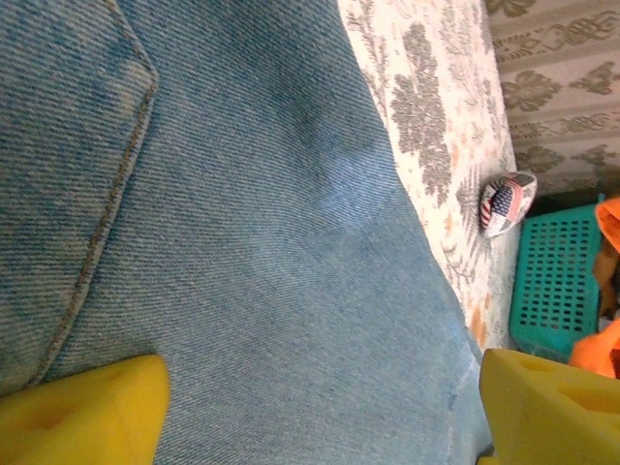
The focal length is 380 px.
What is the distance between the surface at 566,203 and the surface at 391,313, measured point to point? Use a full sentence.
The distance separating the surface at 566,203 and the surface at 391,313 is roughly 58.7 cm.
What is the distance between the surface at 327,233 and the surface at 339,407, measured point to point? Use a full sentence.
The distance separating the surface at 327,233 and the surface at 339,407 is roughly 8.0 cm.
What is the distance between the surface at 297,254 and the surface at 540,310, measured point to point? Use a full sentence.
The distance separating the surface at 297,254 and the surface at 540,310 is roughly 52.8 cm.
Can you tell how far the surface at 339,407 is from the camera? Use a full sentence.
The image puts the surface at 339,407 at a depth of 16.6 cm.
